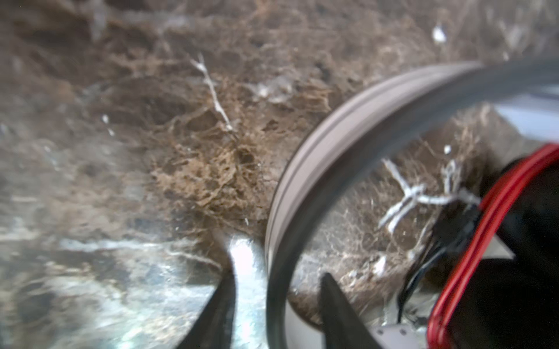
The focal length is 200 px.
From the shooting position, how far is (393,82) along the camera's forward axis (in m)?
0.089

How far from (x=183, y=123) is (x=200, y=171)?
1.8cm

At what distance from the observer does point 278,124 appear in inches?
3.22

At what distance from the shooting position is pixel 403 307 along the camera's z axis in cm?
14.7

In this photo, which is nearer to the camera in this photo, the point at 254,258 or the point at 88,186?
the point at 88,186

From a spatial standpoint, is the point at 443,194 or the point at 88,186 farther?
the point at 443,194

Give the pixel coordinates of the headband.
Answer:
[317, 145]

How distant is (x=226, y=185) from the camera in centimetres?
8.4

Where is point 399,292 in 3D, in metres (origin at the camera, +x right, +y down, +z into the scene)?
(0.089, 0.080, 0.143)

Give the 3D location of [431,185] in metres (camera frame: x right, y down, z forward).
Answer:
(0.093, 0.006, 0.118)

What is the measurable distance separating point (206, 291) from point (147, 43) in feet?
0.327

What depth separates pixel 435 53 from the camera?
0.092 m

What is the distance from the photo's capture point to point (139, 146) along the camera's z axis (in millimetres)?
70

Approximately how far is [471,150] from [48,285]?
218mm

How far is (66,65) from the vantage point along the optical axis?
5.9cm

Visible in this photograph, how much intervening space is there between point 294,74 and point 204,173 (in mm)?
52

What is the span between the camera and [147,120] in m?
0.069

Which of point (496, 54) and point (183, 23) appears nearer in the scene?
point (183, 23)
